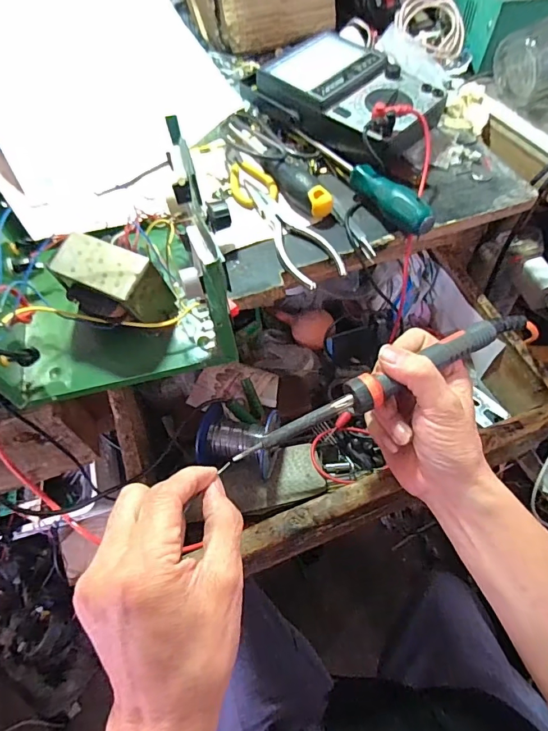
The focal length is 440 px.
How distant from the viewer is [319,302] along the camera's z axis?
549 millimetres

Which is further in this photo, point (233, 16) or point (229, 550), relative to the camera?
point (233, 16)

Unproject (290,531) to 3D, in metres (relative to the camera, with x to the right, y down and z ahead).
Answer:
(0.013, 0.131, 0.348)

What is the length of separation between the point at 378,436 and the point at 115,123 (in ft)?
1.40

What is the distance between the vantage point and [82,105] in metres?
0.47

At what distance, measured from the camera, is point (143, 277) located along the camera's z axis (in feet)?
1.00

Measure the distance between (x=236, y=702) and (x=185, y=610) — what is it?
1.125 feet

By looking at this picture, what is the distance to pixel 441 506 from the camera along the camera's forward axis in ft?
1.08

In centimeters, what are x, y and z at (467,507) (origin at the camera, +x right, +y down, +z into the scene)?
(13.9, 10.2, 31.7)

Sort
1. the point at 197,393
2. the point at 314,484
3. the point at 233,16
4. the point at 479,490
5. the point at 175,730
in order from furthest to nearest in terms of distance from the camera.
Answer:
1. the point at 233,16
2. the point at 197,393
3. the point at 314,484
4. the point at 479,490
5. the point at 175,730

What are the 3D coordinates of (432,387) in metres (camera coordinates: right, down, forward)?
(0.108, 0.015, 0.299)

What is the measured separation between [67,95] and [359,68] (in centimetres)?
30.7

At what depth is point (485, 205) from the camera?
1.375ft

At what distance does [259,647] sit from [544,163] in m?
0.60

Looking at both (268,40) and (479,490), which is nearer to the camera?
(479,490)

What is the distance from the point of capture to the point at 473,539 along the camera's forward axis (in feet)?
1.05

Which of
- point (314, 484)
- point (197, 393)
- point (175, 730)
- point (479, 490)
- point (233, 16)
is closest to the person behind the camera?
point (175, 730)

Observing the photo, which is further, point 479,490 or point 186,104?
point 186,104

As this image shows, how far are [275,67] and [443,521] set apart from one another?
1.481 ft

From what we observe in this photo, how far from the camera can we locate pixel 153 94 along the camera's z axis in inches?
19.29

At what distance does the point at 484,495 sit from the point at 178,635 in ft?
0.74

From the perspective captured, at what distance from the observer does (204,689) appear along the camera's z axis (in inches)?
8.56

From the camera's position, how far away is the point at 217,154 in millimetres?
473
